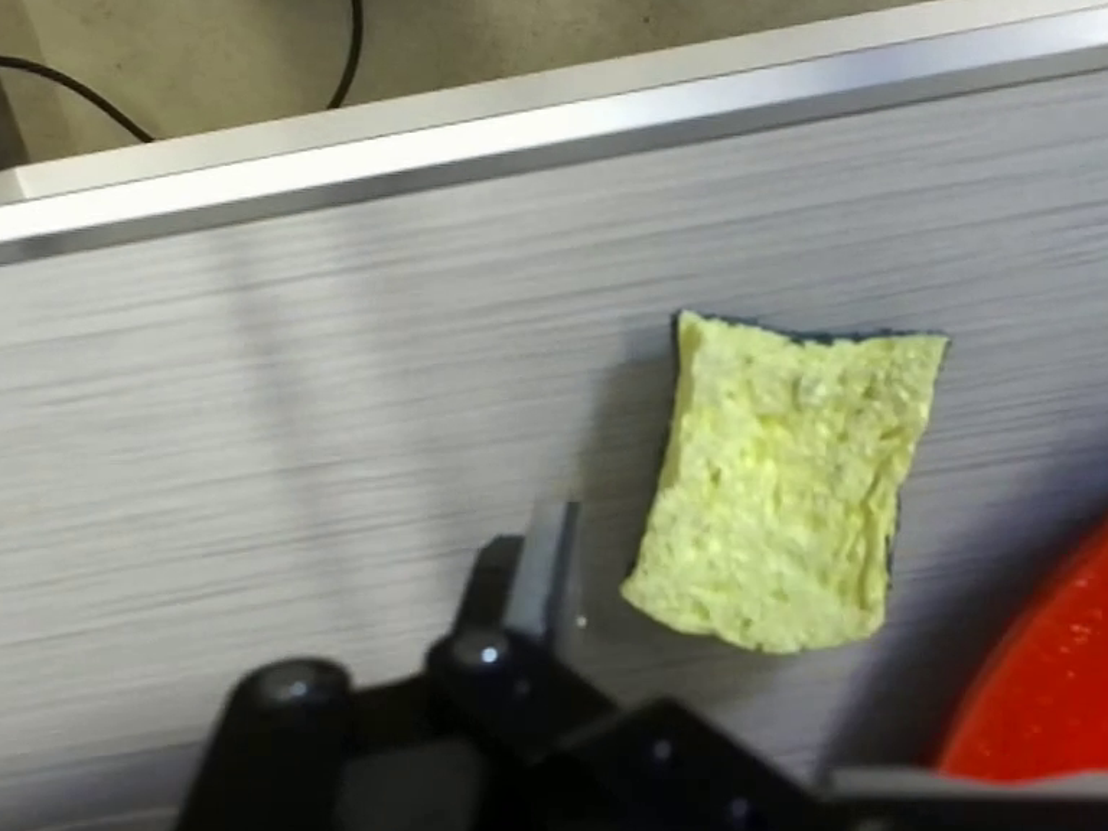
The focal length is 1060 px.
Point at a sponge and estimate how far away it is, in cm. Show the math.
Location: (801, 409)
Edge pixels: (748, 647), (810, 338)
Size in pixels = sqrt((810 - 748)^2 + (647 - 338)^2) = 315 px
Physical size ≈ 6.4 cm
Depth = focal length * physical size / size in pixels = 1060 * 6.4 / 315 = 21.5 cm
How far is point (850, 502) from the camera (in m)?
0.214
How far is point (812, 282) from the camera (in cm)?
21.4
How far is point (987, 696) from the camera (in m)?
0.230
